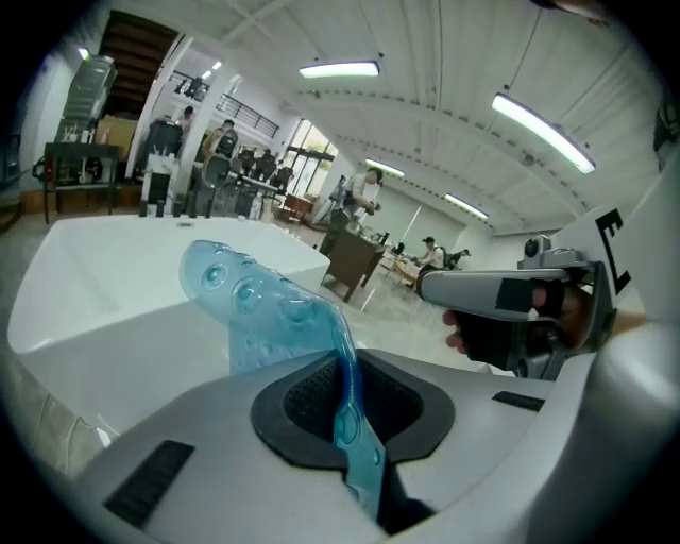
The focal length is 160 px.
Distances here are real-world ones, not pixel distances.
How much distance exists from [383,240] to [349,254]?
53.7cm

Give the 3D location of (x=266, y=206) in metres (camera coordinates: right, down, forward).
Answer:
(-0.659, -0.538, 1.217)

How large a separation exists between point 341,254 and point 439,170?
3388mm

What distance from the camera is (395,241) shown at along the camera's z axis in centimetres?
548.8

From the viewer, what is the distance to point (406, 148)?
2.92 m

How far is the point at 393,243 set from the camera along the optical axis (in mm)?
5521

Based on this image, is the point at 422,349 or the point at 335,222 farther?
the point at 335,222

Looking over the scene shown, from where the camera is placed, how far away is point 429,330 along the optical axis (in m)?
2.15

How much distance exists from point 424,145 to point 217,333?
154.00 inches

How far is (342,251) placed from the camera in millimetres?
1789

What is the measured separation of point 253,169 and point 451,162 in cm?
450.2

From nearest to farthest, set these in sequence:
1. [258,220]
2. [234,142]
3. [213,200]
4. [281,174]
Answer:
[213,200], [258,220], [234,142], [281,174]

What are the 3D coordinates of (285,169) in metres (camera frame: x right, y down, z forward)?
(-1.584, -2.706, 3.727)

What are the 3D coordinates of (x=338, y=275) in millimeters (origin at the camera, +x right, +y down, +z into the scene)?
(-72, 62, 1872)

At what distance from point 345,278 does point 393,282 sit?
2.13 metres

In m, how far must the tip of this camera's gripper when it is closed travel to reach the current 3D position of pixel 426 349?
2.07

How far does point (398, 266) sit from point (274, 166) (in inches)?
143.30

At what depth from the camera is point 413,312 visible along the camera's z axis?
253.0 cm

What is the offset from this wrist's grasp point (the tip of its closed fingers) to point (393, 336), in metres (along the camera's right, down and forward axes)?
(0.539, 0.683, 1.565)

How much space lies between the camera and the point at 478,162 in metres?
1.97

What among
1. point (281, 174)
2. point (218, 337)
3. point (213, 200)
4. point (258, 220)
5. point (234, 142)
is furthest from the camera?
point (281, 174)

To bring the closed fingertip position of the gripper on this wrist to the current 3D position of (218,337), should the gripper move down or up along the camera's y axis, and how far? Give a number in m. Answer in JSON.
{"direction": "down", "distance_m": 0.206}

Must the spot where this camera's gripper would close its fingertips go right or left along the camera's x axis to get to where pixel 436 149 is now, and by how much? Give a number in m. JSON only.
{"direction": "right", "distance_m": 1.744}

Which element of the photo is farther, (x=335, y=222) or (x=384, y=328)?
(x=335, y=222)

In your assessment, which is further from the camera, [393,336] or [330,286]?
[330,286]

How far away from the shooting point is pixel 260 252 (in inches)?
30.83

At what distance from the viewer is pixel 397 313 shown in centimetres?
223.9
